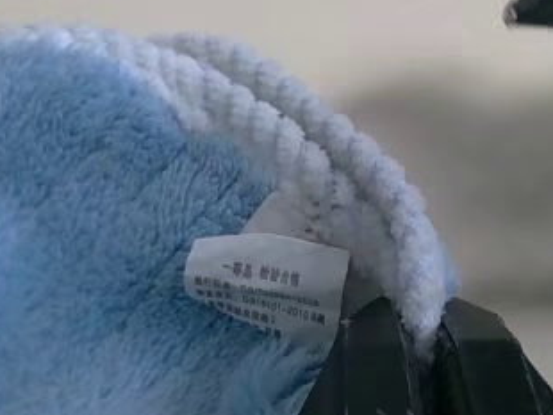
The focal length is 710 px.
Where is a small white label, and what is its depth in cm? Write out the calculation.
Position in the image: (268, 282)
Endpoints: (254, 325), (276, 233)
Size in the image = sqrt((276 - 254)**2 + (325 - 233)**2) = 95 px
Physical size ~ 1.5 cm
Depth = focal length * physical size / size in the image = 710 * 1.5 / 95 = 11.2 cm
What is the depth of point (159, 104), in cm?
12.1
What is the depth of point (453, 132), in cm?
23.2
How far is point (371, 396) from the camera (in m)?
0.070
